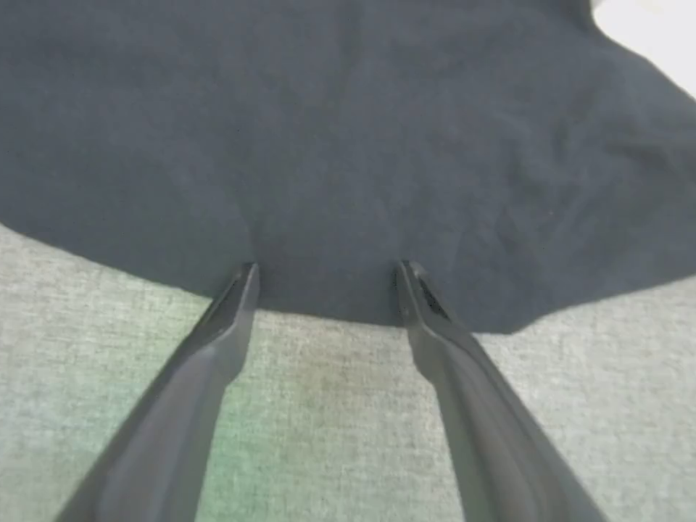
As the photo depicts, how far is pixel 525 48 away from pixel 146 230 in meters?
0.14

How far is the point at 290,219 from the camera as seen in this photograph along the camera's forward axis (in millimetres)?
105

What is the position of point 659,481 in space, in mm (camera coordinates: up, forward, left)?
(-66, 111, -93)

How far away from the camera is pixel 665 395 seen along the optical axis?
0.12m

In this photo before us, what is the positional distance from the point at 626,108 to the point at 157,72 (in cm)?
15.4

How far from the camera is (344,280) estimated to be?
0.350 ft

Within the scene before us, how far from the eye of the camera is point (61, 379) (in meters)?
0.10

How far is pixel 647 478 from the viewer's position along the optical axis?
0.11 meters

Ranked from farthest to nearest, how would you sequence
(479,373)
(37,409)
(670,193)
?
(670,193) → (37,409) → (479,373)

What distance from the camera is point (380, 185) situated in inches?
4.30

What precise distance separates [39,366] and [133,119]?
0.08 m

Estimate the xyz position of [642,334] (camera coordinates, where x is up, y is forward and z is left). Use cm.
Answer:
(-2.3, 11.8, -9.2)

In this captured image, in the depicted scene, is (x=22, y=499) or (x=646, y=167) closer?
(x=22, y=499)

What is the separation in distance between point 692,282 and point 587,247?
0.136 feet

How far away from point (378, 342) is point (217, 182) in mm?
69

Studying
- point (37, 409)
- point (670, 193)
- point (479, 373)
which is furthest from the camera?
point (670, 193)

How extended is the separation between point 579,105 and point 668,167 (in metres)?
0.04

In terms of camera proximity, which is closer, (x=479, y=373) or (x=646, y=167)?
(x=479, y=373)

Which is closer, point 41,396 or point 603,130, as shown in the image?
point 41,396

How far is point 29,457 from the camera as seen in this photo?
93 mm

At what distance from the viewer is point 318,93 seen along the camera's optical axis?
0.11 m

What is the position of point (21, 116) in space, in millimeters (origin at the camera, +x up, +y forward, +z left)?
(47, 101, 105)

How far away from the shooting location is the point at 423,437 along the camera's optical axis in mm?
106
